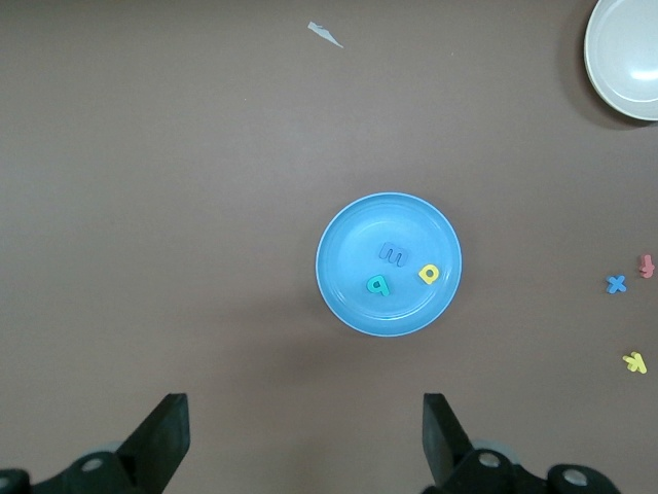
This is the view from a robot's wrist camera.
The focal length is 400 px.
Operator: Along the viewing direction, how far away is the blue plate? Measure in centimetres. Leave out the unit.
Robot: 55.4
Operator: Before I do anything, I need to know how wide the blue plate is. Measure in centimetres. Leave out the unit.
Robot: 19.6
